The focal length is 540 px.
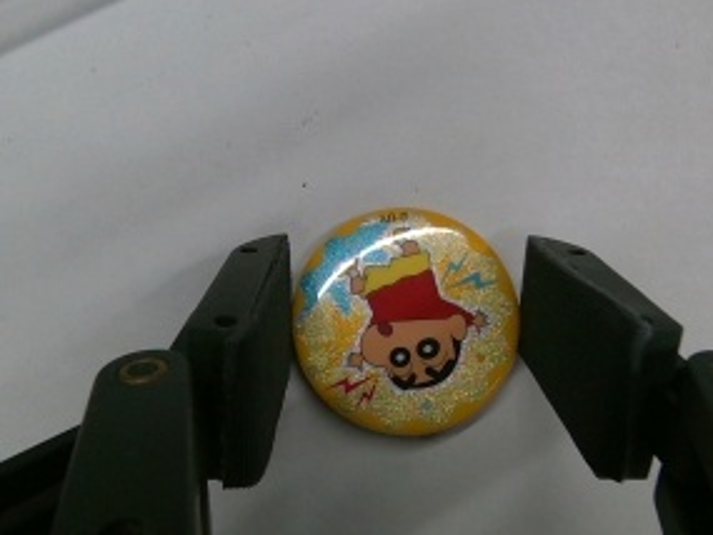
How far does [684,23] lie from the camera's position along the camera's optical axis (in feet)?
0.393

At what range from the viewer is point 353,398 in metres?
0.102

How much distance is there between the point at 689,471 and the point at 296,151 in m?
0.089

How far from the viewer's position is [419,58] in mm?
120

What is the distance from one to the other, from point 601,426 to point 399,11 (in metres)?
0.096

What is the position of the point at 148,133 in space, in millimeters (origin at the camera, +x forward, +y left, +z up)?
(117, 44, 29)

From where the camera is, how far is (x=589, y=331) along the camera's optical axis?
7.5 centimetres

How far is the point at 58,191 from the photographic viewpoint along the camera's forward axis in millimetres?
114

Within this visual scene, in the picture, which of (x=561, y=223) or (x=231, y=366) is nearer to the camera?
(x=231, y=366)

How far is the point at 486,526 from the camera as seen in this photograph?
10.2 centimetres

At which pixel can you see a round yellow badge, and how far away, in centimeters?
[406, 321], 10.3 centimeters

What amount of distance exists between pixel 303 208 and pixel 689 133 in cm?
8.5

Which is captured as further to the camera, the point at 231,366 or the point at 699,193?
the point at 699,193

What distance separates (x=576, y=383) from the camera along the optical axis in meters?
0.079

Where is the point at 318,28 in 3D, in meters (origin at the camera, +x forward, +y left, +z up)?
(0.121, 0.008, 0.053)

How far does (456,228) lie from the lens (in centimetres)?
9.4

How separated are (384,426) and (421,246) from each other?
35 millimetres

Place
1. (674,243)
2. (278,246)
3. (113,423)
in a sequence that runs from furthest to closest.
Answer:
(674,243)
(278,246)
(113,423)
